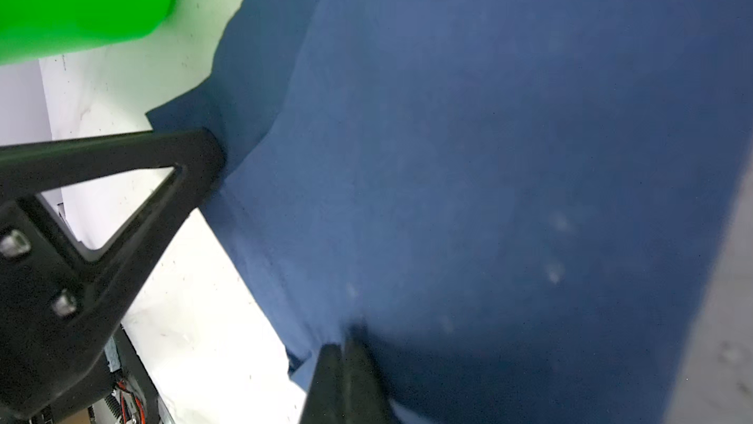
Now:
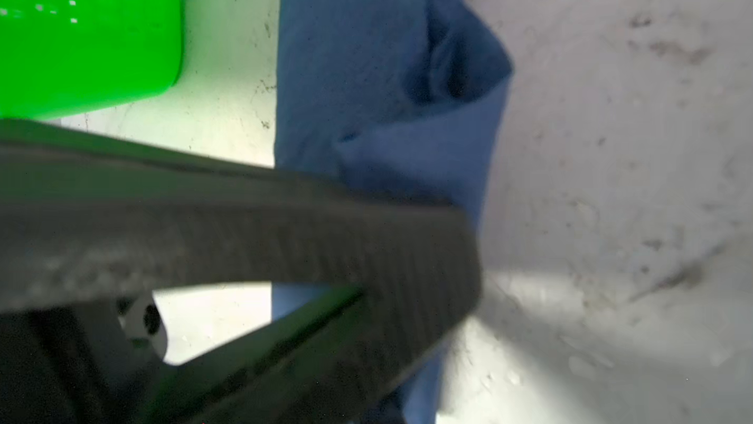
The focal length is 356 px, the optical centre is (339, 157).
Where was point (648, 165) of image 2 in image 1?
out of view
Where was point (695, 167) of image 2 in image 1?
out of view
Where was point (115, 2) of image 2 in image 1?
out of view
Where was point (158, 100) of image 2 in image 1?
[144, 42]
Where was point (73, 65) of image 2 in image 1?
out of view
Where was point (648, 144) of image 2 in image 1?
out of view
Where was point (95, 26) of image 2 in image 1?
out of view
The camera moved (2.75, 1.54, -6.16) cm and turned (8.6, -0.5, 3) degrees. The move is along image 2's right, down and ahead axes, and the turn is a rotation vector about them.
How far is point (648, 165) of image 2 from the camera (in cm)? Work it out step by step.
In image 1: out of view, so can't triangulate
Depth ≈ 7.4 cm
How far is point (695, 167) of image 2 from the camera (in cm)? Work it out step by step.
In image 1: out of view, so can't triangulate
Depth ≈ 6.9 cm
